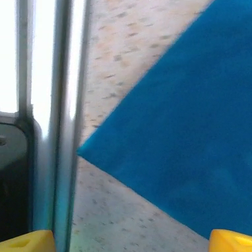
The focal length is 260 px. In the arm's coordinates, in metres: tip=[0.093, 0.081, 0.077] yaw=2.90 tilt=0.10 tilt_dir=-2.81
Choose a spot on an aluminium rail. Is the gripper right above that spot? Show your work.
Aluminium rail: at (57, 117)
Spot straight below the gripper: (121, 160)
Gap right in the picture ≈ -0.035 m
Gap up in the picture ≈ 0.026 m
Picture right, in the arm's axes = (cos(yaw), sin(yaw)) = (cos(2.90), sin(2.90)) = (-0.971, 0.239)
Picture up, in the arm's axes = (-sin(yaw), cos(yaw)) = (-0.239, -0.971)
Move = gap right * picture right + gap up * picture up = -0.035 * (-0.971, 0.239) + 0.026 * (-0.239, -0.971) = (0.028, -0.034) m
Target = tip + move = (0.093, 0.081) + (0.028, -0.034) = (0.121, 0.047) m
Distance to move = sqrt(0.028^2 + (-0.034)^2) = 0.044 m
Lined up (within 0.02 m)? 0.044 >= 0.02, so no
